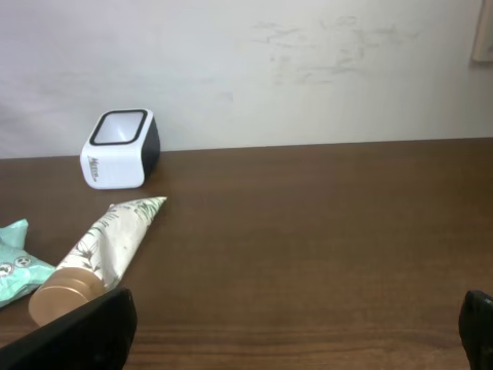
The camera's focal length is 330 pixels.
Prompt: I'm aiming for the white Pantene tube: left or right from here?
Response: left

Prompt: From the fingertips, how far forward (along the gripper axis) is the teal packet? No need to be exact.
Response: roughly 17 cm

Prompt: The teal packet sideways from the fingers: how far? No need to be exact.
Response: 26 cm to the left

